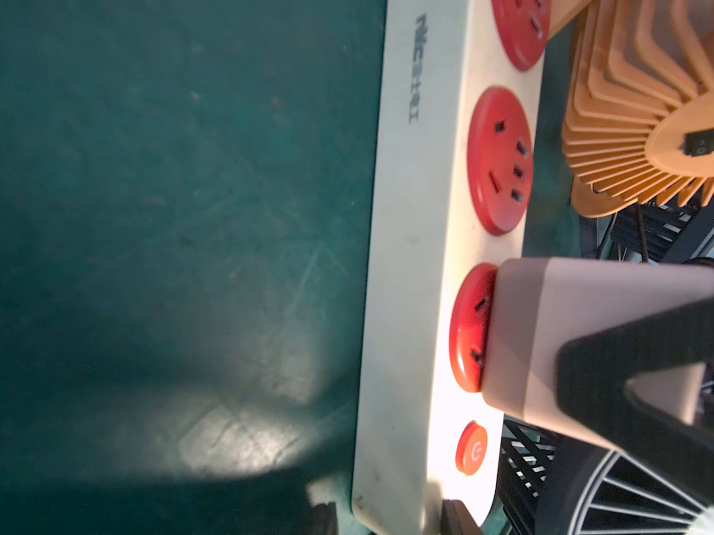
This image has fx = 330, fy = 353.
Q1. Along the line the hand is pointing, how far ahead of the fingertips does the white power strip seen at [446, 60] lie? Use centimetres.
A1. 2.7

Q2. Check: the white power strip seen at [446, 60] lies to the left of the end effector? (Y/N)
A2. N.

